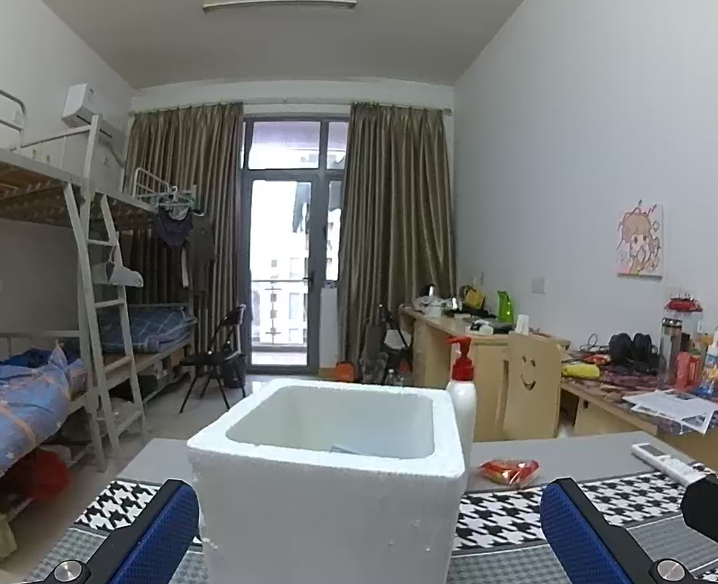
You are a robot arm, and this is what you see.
measured distance the surface at (534, 290) to the surface at (248, 324)	9 ft
Euclidean distance the surface at (86, 313) to the surface at (314, 479)	6 ft
more distant: the surface at (86, 313) or the surface at (112, 80)	The surface at (112, 80)
the surface at (534, 290) or the surface at (248, 324) farther away	The surface at (248, 324)
more remote of the surface at (250, 374) and the surface at (314, 479)	The surface at (250, 374)
spatial distance the surface at (112, 80) to the surface at (250, 374)	11 ft
distance camera to the surface at (409, 381)	10 ft
